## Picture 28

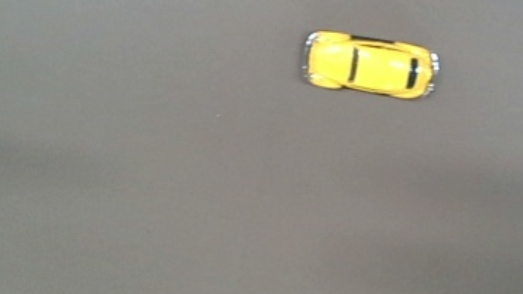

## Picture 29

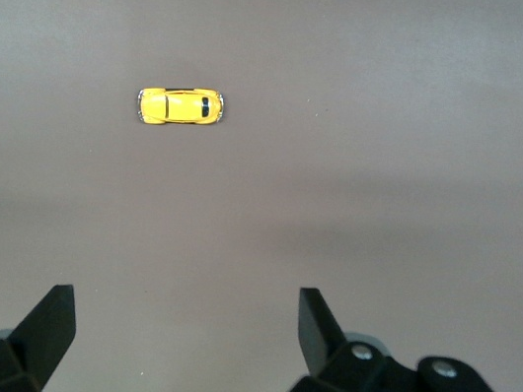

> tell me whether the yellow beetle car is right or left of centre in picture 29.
left
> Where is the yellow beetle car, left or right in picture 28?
right
